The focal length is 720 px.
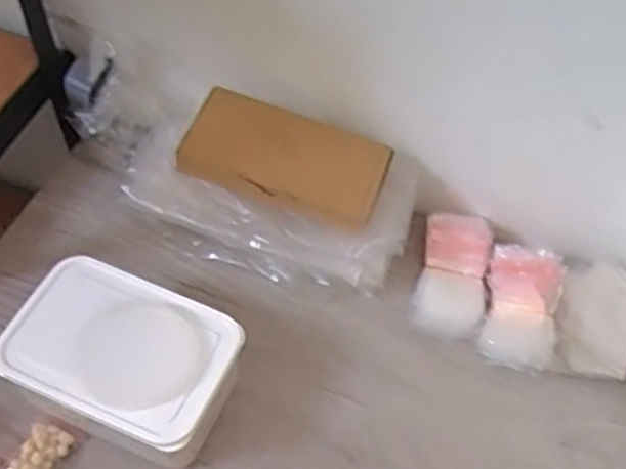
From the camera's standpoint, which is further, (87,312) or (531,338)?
(531,338)

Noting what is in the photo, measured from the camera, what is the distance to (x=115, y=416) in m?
0.591

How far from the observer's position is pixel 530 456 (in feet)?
2.200

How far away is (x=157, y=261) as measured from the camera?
0.785m

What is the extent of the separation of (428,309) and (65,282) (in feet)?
1.180

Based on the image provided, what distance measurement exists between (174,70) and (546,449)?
59.6 cm

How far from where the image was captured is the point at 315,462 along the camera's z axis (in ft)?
2.146

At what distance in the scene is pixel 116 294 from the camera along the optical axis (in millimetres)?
641

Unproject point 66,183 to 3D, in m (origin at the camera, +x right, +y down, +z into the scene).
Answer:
(-0.282, -0.058, 0.828)

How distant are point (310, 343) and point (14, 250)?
33.7 centimetres

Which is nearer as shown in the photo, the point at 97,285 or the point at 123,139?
the point at 97,285

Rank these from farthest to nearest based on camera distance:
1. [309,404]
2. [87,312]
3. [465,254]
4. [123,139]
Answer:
[123,139] > [465,254] > [309,404] > [87,312]

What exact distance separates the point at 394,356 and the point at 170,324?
0.233m

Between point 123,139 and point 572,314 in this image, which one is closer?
point 572,314

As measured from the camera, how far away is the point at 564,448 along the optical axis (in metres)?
0.676

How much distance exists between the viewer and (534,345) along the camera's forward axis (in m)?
0.713

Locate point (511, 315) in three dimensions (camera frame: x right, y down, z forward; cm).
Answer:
(20.4, 8.4, 73.0)

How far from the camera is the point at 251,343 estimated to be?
73.2cm

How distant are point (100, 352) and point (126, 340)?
23 millimetres

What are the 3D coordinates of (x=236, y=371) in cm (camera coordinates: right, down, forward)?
(-7.5, 13.5, 70.7)

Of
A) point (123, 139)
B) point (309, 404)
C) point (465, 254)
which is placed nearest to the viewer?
point (309, 404)

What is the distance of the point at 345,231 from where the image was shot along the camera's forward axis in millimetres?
708

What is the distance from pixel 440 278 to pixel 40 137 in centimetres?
48.5
